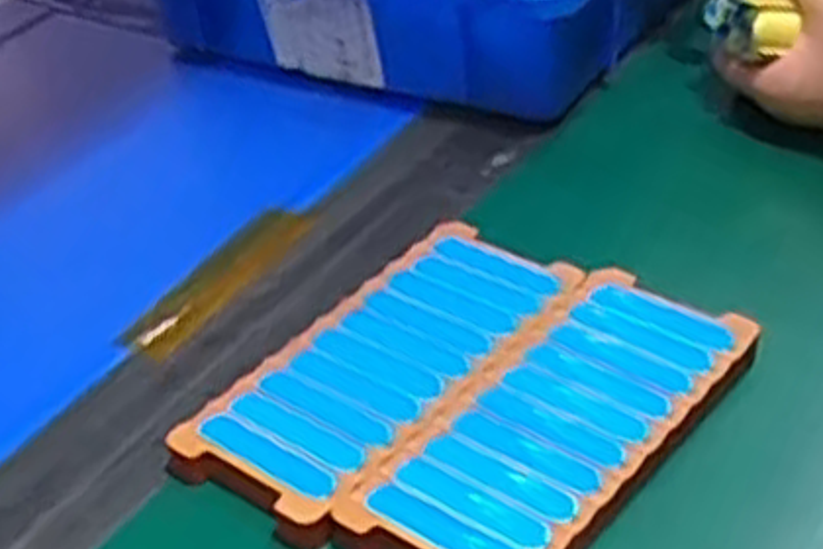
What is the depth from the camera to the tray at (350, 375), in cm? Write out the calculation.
Edge pixels: (198, 479), (471, 226)
Actual span across the view ≈ 14.7 cm
Span in the image = sqrt((471 - 198)^2 + (479 - 226)^2) = 372 px
Focal length ≈ 1280 px
Depth = focal length * actual span / span in the image = 1280 * 14.7 / 372 = 50.6 cm
